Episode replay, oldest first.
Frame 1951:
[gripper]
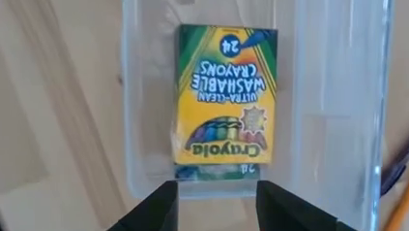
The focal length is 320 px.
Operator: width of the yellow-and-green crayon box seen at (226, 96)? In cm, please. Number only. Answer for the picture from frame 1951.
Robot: 7.3
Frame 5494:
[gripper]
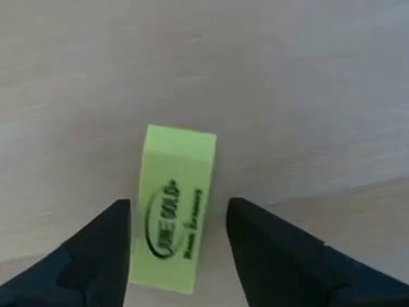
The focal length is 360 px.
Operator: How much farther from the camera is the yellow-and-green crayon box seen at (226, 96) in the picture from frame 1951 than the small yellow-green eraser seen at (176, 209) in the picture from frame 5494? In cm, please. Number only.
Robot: 12.3
